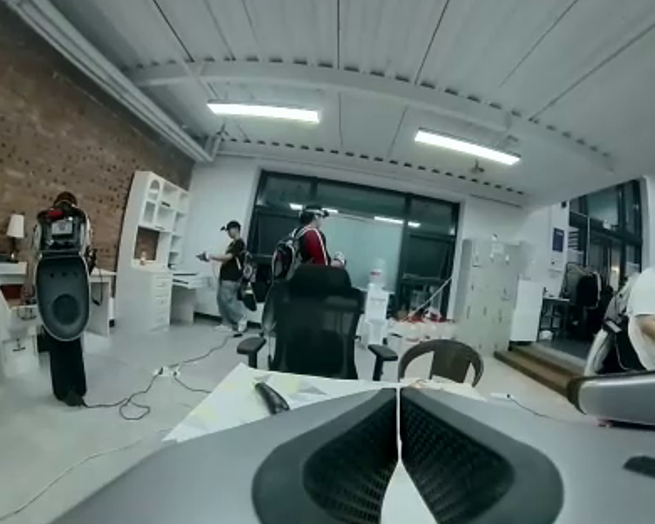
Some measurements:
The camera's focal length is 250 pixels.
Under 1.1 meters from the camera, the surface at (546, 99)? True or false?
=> False
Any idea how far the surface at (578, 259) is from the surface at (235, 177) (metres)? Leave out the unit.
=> 6.65
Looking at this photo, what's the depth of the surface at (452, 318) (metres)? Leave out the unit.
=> 3.67
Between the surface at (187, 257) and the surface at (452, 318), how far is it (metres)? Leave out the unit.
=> 4.35
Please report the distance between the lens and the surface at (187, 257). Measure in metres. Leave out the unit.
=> 4.02
